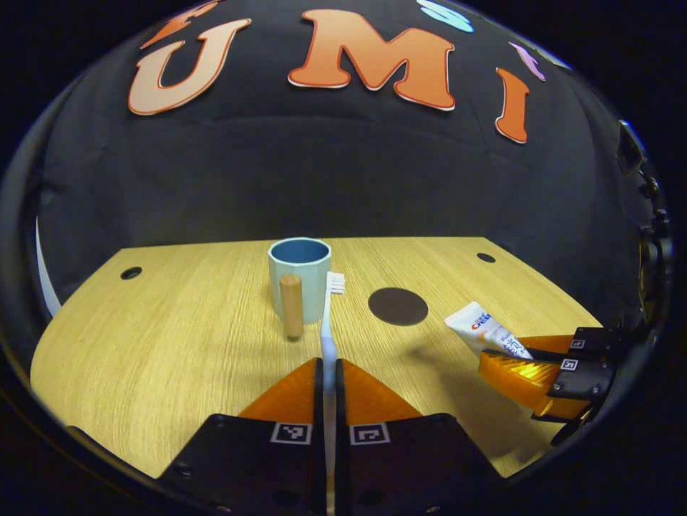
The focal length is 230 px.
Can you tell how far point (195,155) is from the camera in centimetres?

31.6

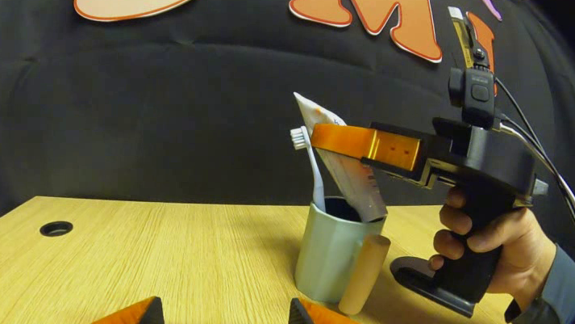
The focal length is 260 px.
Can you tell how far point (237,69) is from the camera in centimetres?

41.5

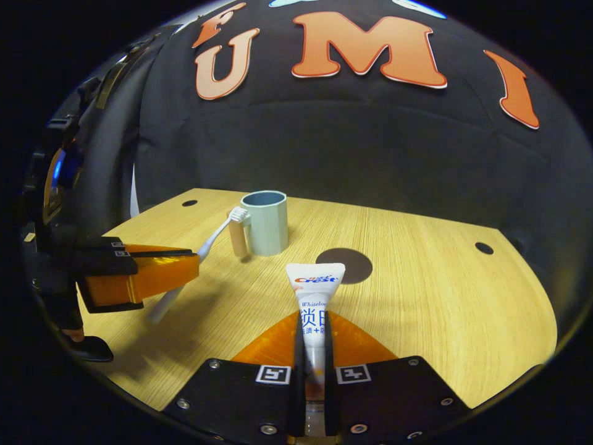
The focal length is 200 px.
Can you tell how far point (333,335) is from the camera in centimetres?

10.1

